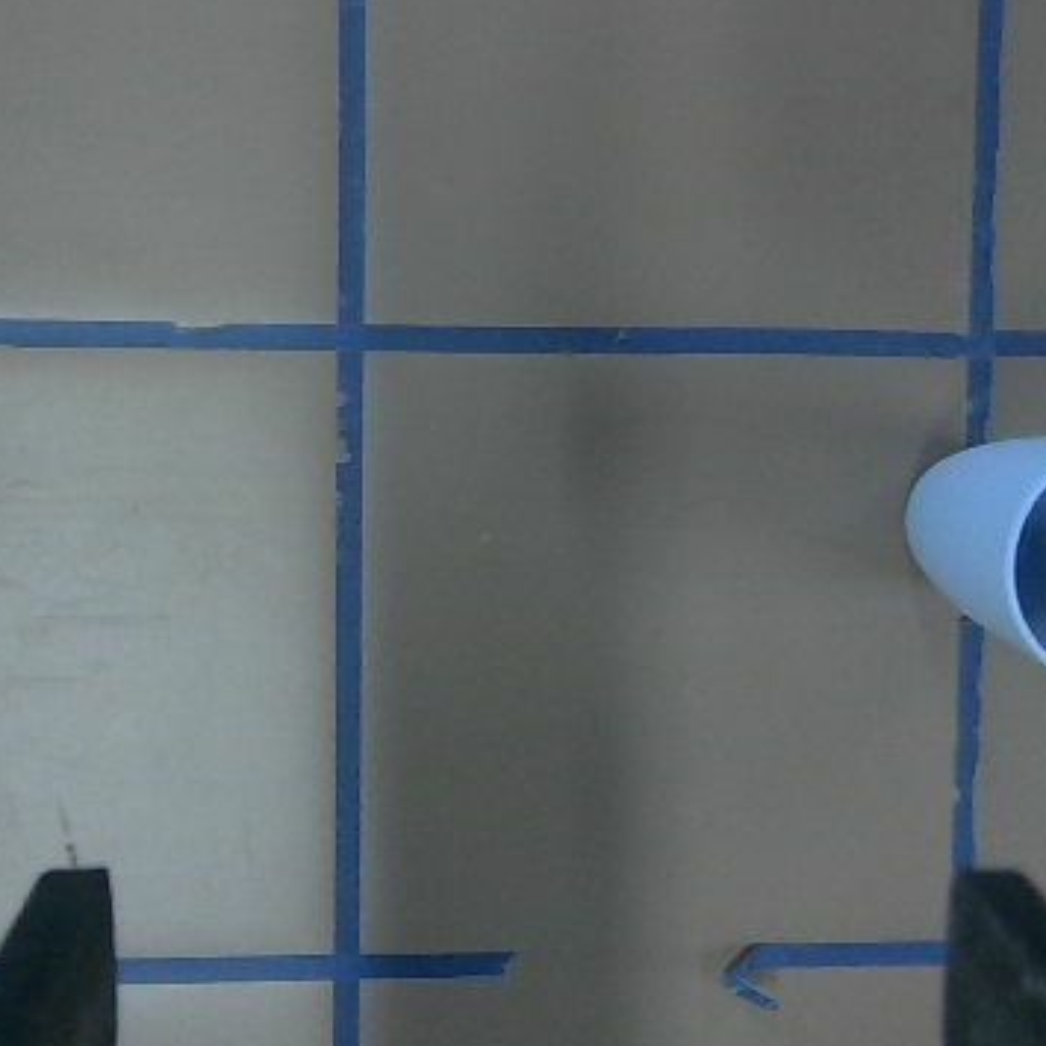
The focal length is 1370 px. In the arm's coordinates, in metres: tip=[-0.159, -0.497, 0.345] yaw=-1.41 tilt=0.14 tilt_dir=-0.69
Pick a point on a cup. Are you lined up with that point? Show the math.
Cup: pixel (1006, 517)
Spot straight below the gripper: (354, 550)
Gap right in the picture ≈ 0.202 m
Gap up in the picture ≈ 0.016 m
Picture right, in the arm's axes = (cos(yaw), sin(yaw)) = (cos(-1.41), sin(-1.41)) = (0.160, -0.987)
Picture up, in the arm's axes = (-sin(yaw), cos(yaw)) = (0.987, 0.160)
Move = gap right × picture right + gap up × picture up = 0.202 × (0.160, -0.987) + 0.016 × (0.987, 0.160) = (0.048, -0.197) m
New position = tip + move = (-0.159, -0.497) + (0.048, -0.197) = (-0.111, -0.694) m
Distance to move = √(0.048² + (-0.197)²) = 0.203 m
Lined up (within 0.02 m)? 0.203 ≥ 0.02, so no
